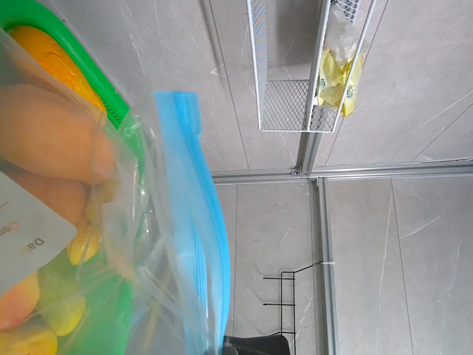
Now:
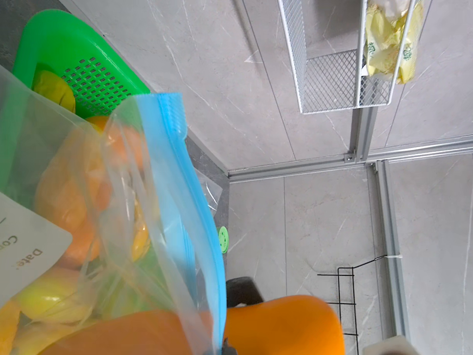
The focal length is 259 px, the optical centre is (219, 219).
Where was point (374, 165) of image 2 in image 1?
[315, 181]
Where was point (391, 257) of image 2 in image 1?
[326, 263]
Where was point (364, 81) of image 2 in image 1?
[314, 109]
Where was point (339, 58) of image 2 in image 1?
[294, 85]
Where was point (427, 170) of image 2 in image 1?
[357, 189]
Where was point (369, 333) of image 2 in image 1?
[305, 331]
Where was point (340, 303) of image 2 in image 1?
[282, 304]
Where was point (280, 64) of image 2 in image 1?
[242, 81]
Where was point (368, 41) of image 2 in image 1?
[320, 77]
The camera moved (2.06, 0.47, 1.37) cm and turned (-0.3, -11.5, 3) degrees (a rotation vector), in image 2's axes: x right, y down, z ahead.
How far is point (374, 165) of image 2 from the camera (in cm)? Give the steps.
Same point in image 1: (315, 181)
Lens distortion: small
With the camera's turn undone = (315, 181) rotated by (0.3, 11.5, -3) degrees = (377, 169)
Shift in y = 169 - 165 = 4 px, too small to triangulate
Depth by eye ≈ 79.1 cm
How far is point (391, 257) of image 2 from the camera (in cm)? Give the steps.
Same point in image 1: (326, 263)
Lens distortion: small
With the camera's turn undone = (326, 263) rotated by (0.3, 11.5, -3) degrees = (396, 259)
Shift in x = 396 - 391 = 5 px, too small to triangulate
Depth by eye ≈ 71.1 cm
